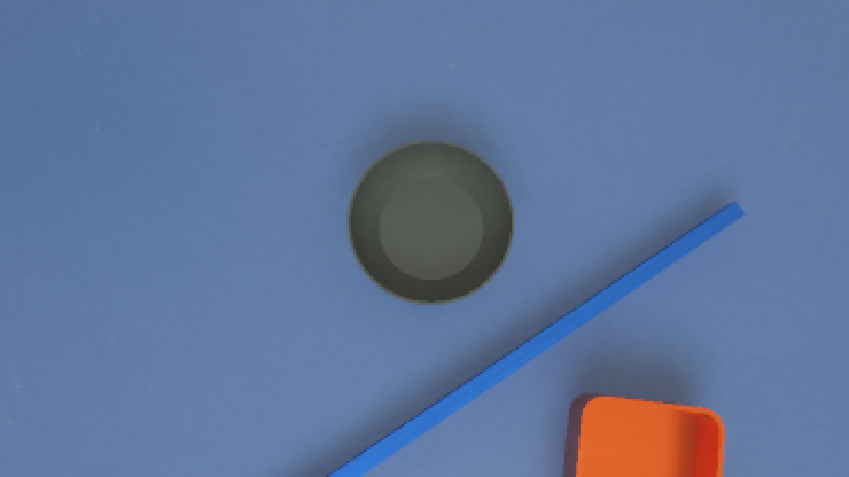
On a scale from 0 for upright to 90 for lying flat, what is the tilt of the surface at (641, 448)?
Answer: 90 degrees
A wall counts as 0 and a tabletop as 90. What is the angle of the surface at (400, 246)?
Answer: 90 degrees
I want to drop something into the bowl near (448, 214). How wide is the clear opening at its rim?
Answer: 7.8 centimeters
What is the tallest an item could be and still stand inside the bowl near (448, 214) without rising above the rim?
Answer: 2.1 centimeters
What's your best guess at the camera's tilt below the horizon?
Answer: 81 degrees
